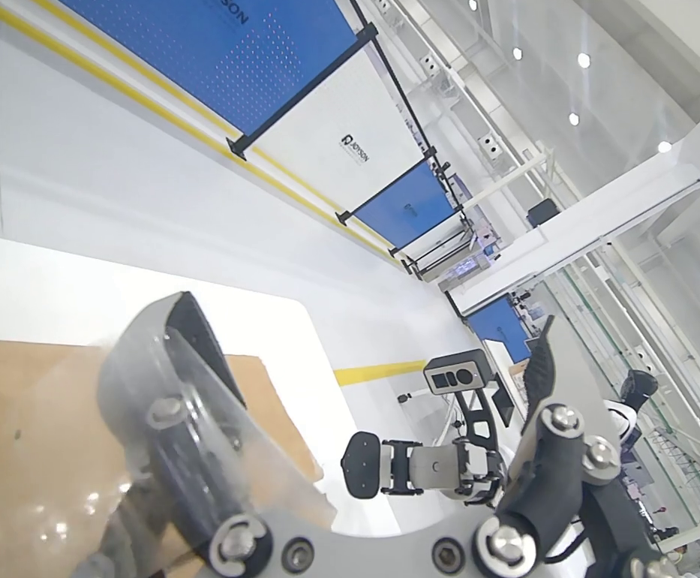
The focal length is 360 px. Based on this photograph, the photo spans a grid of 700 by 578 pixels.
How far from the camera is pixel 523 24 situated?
5580mm

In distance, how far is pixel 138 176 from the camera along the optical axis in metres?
1.561

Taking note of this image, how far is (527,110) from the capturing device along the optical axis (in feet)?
19.498

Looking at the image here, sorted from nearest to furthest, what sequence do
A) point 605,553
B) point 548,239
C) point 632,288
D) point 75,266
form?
point 605,553, point 75,266, point 548,239, point 632,288

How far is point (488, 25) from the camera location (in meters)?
6.060

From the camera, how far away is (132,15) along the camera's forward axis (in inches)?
63.11

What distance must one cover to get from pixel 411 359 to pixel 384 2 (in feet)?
19.291

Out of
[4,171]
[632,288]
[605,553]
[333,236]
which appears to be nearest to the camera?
[605,553]

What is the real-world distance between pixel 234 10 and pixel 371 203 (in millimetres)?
1963

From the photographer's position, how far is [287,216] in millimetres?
2669

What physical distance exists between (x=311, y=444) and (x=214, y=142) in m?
2.110

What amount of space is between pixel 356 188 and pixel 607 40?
438.4 centimetres

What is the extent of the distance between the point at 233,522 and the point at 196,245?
5.728 ft

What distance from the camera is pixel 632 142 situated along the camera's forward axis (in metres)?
4.824

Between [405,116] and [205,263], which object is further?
[405,116]

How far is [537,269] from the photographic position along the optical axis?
4868 mm

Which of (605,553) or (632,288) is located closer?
(605,553)

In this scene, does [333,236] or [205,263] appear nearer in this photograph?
[205,263]

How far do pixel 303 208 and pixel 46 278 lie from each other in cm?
270.6

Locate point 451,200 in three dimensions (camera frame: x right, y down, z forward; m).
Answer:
(1.091, -0.956, 3.828)

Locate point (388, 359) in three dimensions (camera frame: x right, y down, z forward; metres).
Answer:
(0.308, 0.559, 2.806)

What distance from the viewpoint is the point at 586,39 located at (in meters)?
4.750

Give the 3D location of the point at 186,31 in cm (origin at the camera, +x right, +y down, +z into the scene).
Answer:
(-78.1, -122.6, 173.2)
